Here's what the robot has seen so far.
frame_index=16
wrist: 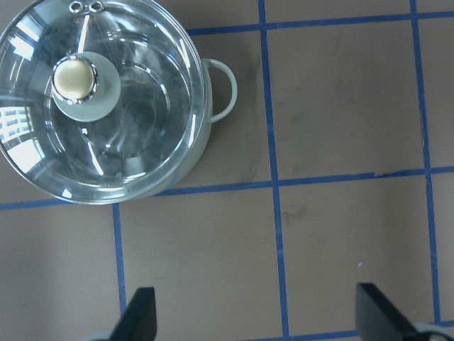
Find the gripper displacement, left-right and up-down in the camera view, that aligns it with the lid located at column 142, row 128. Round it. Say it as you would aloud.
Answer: left by thirteen centimetres, up by nine centimetres
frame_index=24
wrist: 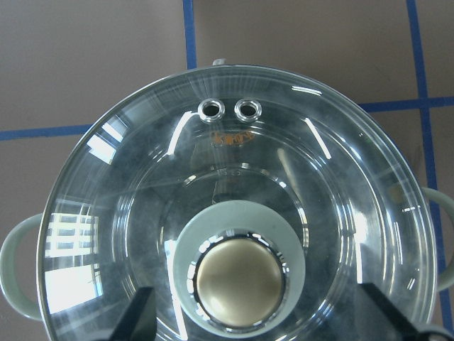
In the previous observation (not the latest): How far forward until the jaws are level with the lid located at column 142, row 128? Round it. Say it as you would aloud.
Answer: thirty centimetres
